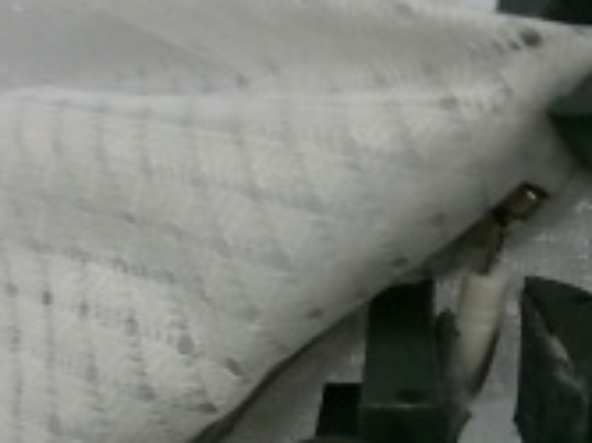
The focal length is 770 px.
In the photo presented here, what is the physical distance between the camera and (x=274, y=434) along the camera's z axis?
0.488 ft

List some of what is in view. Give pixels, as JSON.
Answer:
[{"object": "white mesh cloth", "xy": [23, 253]}]

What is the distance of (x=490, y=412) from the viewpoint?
15.6 centimetres

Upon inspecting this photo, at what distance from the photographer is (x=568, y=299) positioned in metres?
0.094

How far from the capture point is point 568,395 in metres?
0.076

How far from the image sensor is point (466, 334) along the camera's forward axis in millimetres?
95
